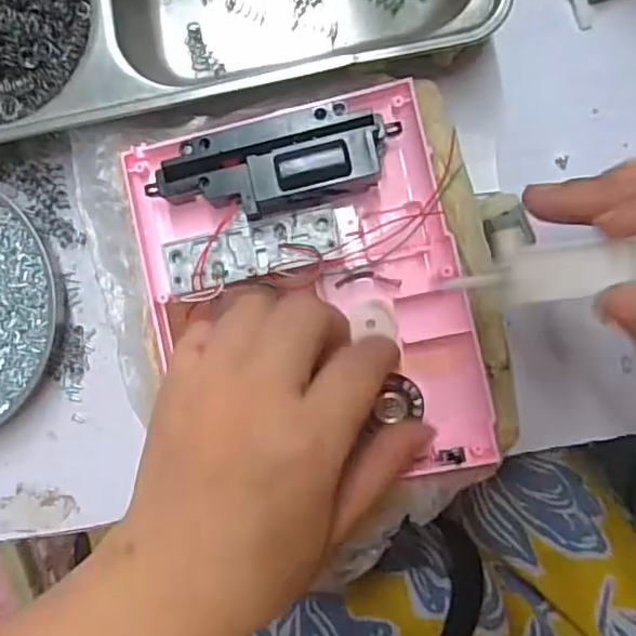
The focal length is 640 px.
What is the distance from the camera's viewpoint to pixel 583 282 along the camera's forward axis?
0.674 feet

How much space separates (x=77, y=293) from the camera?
1.032ft

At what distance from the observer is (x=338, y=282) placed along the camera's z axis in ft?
0.949

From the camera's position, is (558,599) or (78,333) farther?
(558,599)

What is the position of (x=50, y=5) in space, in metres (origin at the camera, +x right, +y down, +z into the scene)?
(-0.124, -0.145, 0.272)

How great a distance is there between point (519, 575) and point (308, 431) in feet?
0.728

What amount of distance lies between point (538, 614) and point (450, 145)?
0.860 ft

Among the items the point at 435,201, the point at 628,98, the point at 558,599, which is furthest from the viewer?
the point at 558,599

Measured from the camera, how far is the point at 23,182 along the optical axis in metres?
0.309

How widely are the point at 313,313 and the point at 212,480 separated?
7.0cm

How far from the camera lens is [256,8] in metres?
0.300

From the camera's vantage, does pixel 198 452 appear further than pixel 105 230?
No

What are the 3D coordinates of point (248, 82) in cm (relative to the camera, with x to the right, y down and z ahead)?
(-3.3, -10.8, 28.3)

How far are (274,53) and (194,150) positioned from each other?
0.241 feet

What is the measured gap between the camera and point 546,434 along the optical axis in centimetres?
31.8

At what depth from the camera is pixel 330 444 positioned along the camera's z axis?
0.217m

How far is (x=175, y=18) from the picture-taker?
0.296 meters

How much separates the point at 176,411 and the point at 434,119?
0.524 ft

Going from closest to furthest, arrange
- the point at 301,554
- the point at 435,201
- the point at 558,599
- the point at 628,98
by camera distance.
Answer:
1. the point at 301,554
2. the point at 435,201
3. the point at 628,98
4. the point at 558,599

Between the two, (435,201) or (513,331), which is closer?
(435,201)

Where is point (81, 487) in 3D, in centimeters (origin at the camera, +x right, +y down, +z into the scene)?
(-12.4, 8.7, 32.1)

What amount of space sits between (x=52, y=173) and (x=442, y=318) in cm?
20.5

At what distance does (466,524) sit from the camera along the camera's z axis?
15.11 inches
